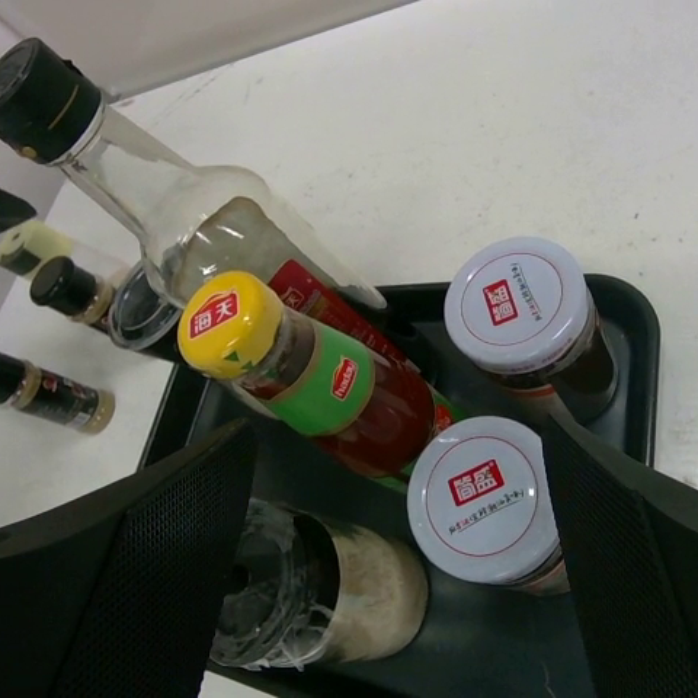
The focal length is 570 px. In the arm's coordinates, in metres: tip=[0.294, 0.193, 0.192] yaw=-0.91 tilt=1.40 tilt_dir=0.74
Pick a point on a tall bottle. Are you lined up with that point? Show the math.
Tall bottle: at (202, 221)
Spot straight below the gripper: (499, 498)
Offset right in the image ≈ -0.072 m
Offset up in the image ≈ 0.089 m
Image right, in the arm's axes = (cos(yaw), sin(yaw)) = (cos(-0.91), sin(-0.91)) = (0.614, -0.790)
Image up, in the arm's axes = (-sin(yaw), cos(yaw)) = (0.790, 0.614)
Move = offset right · image right + offset up · image up = -0.072 · (0.614, -0.790) + 0.089 · (0.790, 0.614) = (0.026, 0.112) m
New position = tip + move = (0.294, 0.193) + (0.026, 0.112) = (0.320, 0.305) m
Distance to move = √(0.026² + 0.112²) = 0.115 m
Lined up (within 0.02 m)? 0.115 ≥ 0.02, so no
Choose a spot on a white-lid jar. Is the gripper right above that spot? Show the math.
White-lid jar: at (480, 515)
Spot straight below the gripper: (499, 498)
Offset right in the image ≈ -0.008 m
Offset up in the image ≈ -0.005 m
Image right, in the arm's axes = (cos(yaw), sin(yaw)) = (cos(-0.91), sin(-0.91)) = (0.614, -0.790)
Image up, in the arm's axes = (-sin(yaw), cos(yaw)) = (0.790, 0.614)
Move = offset right · image right + offset up · image up = -0.008 · (0.614, -0.790) + (-0.005) · (0.790, 0.614) = (-0.009, 0.003) m
New position = tip + move = (0.294, 0.193) + (-0.009, 0.003) = (0.285, 0.196) m
Distance to move = √((-0.009)² + 0.003²) = 0.009 m
Lined up (within 0.02 m)? 0.009 < 0.02, so yes
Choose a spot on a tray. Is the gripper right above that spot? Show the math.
Tray: at (487, 640)
Spot straight below the gripper: (499, 498)
Offset right in the image ≈ -0.043 m
Offset up in the image ≈ -0.042 m
Image right, in the arm's axes = (cos(yaw), sin(yaw)) = (cos(-0.91), sin(-0.91)) = (0.614, -0.790)
Image up, in the arm's axes = (-sin(yaw), cos(yaw)) = (0.790, 0.614)
Move = offset right · image right + offset up · image up = -0.043 · (0.614, -0.790) + (-0.042) · (0.790, 0.614) = (-0.060, 0.008) m
New position = tip + move = (0.294, 0.193) + (-0.060, 0.008) = (0.234, 0.201) m
Distance to move = √((-0.060)² + 0.008²) = 0.061 m
Lined up (within 0.02 m)? 0.061 ≥ 0.02, so no
